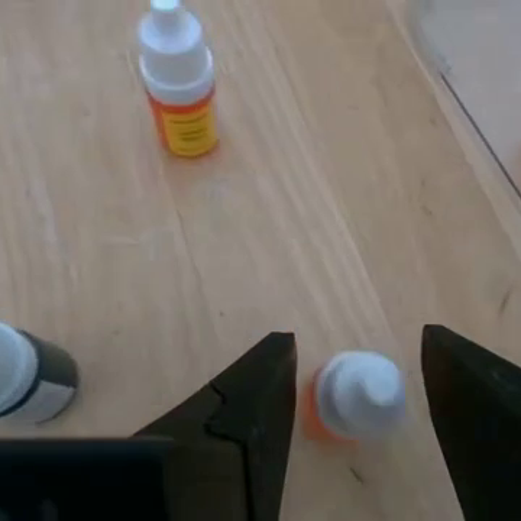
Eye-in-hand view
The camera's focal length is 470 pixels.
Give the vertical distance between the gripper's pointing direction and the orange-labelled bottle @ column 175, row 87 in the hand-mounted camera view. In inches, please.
2.2 inches up
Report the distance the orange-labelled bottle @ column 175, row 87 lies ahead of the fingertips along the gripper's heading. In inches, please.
1.0 inches
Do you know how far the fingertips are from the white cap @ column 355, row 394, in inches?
1.2 inches
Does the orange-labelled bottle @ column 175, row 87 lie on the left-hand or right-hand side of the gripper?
Left
